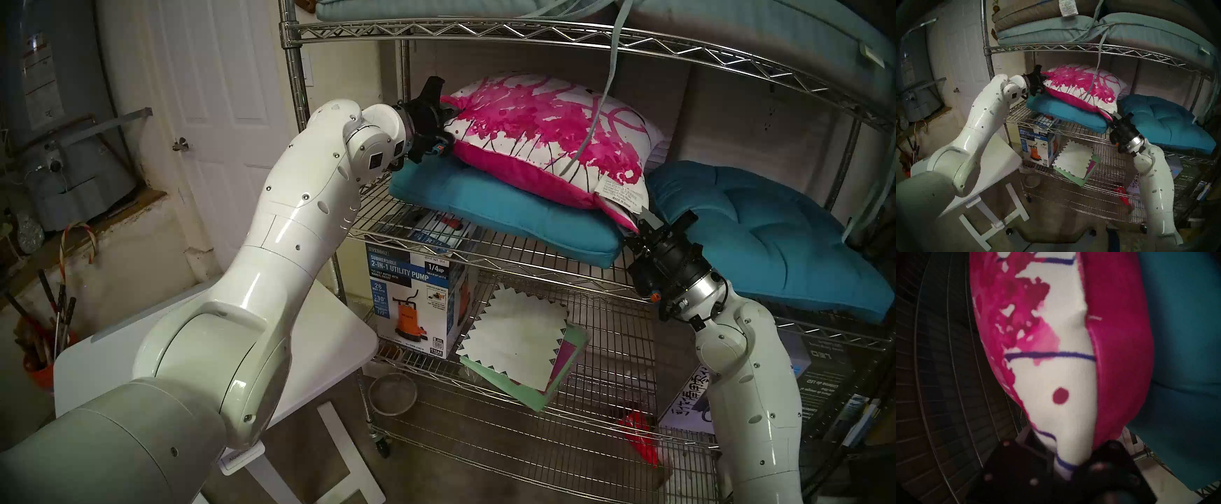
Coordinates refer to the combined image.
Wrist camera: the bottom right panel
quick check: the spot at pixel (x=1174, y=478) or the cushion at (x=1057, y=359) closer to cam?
It's the cushion at (x=1057, y=359).
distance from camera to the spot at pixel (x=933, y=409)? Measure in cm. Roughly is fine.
15 cm, roughly.
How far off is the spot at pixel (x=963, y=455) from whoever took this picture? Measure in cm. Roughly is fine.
17 cm, roughly.
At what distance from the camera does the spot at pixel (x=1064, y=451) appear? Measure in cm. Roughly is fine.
It's about 6 cm away.
